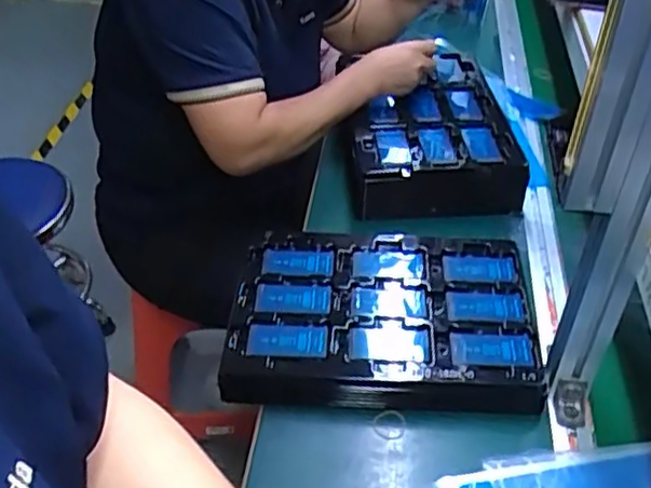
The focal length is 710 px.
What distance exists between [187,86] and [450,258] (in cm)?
41.5

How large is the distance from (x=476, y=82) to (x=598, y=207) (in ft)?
1.827

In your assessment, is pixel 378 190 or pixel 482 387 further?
pixel 378 190

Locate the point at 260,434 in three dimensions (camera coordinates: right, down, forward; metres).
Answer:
(-0.066, 0.194, 0.725)

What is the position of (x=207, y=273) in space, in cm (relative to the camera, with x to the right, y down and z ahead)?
(-18.2, 4.6, 110.0)

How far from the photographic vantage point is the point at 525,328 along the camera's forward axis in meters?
0.754

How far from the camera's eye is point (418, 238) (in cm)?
87.9

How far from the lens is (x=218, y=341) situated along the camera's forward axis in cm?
116.3

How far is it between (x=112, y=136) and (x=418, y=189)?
1.506 ft

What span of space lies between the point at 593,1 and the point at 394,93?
29.0 cm

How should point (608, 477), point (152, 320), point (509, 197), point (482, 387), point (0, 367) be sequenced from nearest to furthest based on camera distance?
point (0, 367) → point (608, 477) → point (482, 387) → point (509, 197) → point (152, 320)

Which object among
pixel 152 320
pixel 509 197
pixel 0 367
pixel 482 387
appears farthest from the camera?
pixel 152 320

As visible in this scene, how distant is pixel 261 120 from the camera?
0.962 metres

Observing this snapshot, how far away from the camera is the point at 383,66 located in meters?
1.011

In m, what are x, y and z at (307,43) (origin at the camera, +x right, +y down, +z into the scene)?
(-0.029, -0.317, 1.124)

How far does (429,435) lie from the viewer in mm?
730

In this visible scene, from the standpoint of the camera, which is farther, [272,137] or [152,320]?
[152,320]

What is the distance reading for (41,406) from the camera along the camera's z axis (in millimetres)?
273

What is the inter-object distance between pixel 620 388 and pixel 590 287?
0.272 meters

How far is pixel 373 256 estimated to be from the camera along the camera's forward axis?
2.818 ft

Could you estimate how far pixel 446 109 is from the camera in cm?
104.6

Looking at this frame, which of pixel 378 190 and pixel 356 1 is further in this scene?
pixel 356 1

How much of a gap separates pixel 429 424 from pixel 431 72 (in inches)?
22.34
